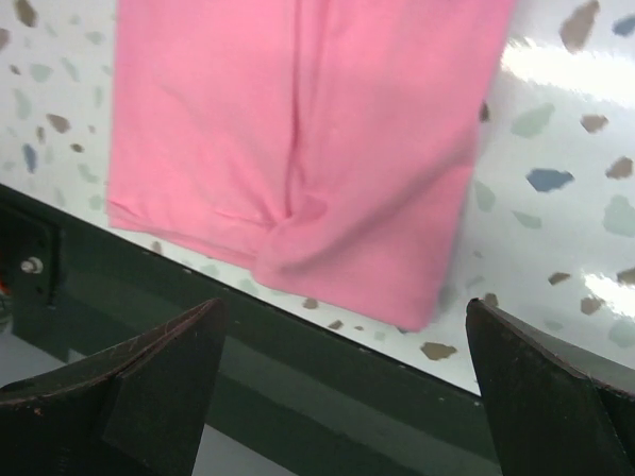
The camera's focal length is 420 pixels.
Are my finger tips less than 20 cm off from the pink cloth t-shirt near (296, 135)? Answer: yes
